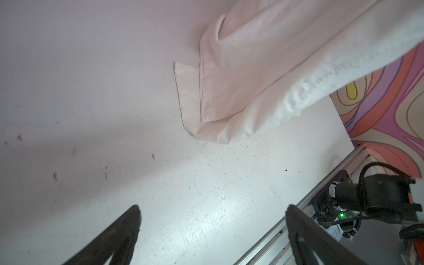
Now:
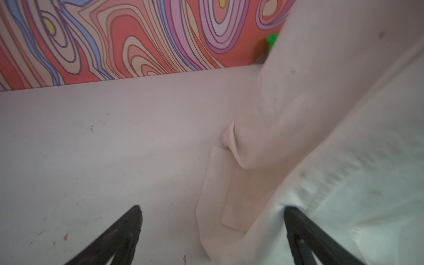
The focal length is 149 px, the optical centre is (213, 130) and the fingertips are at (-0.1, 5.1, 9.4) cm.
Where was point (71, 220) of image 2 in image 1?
[20, 123]
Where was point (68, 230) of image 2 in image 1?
[19, 132]
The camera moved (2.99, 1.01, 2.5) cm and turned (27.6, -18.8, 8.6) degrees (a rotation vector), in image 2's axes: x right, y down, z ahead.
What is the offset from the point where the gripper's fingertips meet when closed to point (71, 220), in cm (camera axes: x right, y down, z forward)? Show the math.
In image 1: (20, 123)
Lens distortion: small
With the camera's turn undone = (20, 123) rotated by (-27.6, 18.8, -8.6) degrees = (106, 212)
Parallax in x = 106 - 71 = 35 px
Pixels from centre = 106 - 213 = -107 px
Depth = (focal length * move right - pixels from centre * move ahead) / parallax = (149 * 2.99 - (-107) * 2.5) / 35 = (445.51 - (-267.5)) / 35 = 713.01 / 35 = 20.4 cm
Right of the camera: about -19.5 cm
Down from the camera: about 11.7 cm
From the fingertips = (right, down, depth) - fingertips = (-19.5, 11.7, 20.4) - (-0.1, 5.1, 9.4) = (-19.4, 6.6, 11.0) cm
Between the fingers? no
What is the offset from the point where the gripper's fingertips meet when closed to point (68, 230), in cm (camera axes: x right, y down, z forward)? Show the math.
In image 1: (19, 132)
Lens distortion: small
With the camera's turn undone = (19, 132) rotated by (-27.6, 18.8, -8.6) degrees = (103, 221)
Parallax in x = 103 - 68 = 35 px
Pixels from centre = 103 - 213 = -110 px
Depth = (focal length * move right - pixels from centre * move ahead) / parallax = (149 * 2.99 - (-110) * 2.5) / 35 = (445.51 - (-275)) / 35 = 720.51 / 35 = 20.6 cm
Right of the camera: about -20.2 cm
Down from the camera: about 13.1 cm
From the fingertips = (right, down, depth) - fingertips = (-20.2, 13.1, 20.6) - (-0.1, 5.1, 9.4) = (-20.1, 8.0, 11.2) cm
Between the fingers? no
